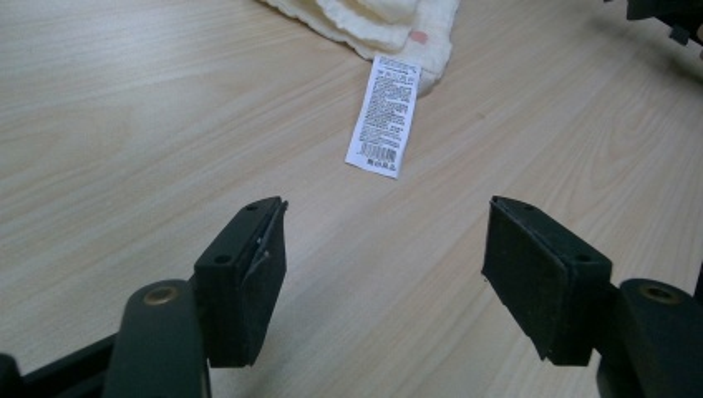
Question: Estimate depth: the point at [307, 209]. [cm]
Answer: ~16 cm

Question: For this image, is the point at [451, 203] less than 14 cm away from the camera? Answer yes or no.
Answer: no

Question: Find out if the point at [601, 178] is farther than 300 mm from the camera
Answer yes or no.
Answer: no

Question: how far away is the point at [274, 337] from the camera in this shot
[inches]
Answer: ~5 in

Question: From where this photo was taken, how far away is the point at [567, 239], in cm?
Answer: ~7 cm

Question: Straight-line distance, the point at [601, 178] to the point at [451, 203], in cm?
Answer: ~12 cm

